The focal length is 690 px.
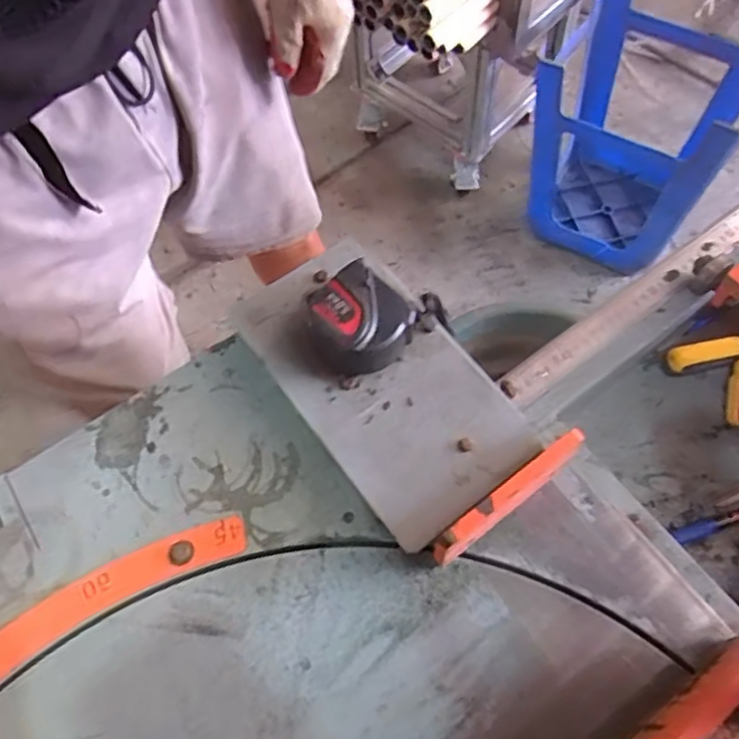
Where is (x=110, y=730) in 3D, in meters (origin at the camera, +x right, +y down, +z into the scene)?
(-0.138, 0.193, 0.395)

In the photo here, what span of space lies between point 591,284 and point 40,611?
3.659ft

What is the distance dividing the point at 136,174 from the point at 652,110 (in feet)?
4.119

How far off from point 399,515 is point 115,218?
0.377m

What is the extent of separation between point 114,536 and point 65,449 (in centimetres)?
7.1

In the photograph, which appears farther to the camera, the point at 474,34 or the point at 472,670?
the point at 474,34

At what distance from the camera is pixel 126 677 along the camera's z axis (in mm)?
405

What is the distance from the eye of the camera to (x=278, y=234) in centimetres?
82.3

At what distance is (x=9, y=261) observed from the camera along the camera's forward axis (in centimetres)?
55.2

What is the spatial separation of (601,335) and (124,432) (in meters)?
0.366

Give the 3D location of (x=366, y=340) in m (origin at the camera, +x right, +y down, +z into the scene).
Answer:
(-0.001, -0.018, 0.418)

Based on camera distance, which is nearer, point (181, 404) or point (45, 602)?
point (45, 602)

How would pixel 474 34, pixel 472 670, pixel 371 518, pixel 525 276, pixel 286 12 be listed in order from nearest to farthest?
1. pixel 472 670
2. pixel 371 518
3. pixel 286 12
4. pixel 474 34
5. pixel 525 276

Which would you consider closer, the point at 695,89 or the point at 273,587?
the point at 273,587

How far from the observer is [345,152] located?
145.3 centimetres

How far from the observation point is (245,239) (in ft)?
2.652

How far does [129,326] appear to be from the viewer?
2.187ft

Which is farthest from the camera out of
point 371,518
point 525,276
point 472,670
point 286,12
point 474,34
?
point 525,276

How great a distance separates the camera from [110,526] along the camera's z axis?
443mm

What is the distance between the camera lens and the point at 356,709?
1.291 ft

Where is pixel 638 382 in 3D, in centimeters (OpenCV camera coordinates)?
(23.1, 1.1, 58.0)

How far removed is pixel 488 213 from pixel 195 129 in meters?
1.065

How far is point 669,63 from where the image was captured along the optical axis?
154.4 cm
